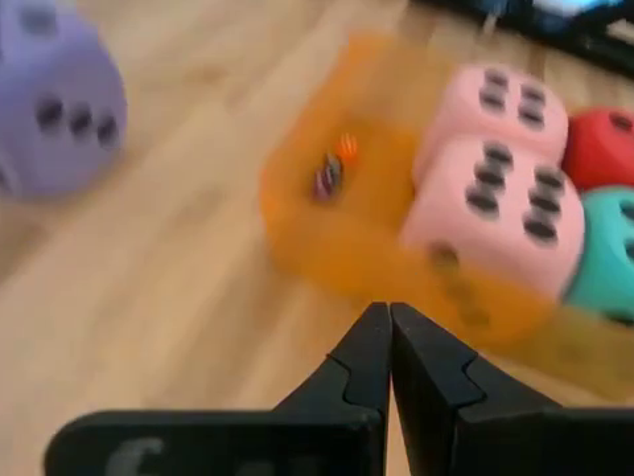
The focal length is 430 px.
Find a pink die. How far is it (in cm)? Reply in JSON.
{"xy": [497, 210], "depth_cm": 19.9}
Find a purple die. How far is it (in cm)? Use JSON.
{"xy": [27, 93], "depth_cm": 19.3}
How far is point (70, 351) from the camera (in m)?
0.198
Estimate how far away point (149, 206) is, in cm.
25.6
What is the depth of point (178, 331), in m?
0.215
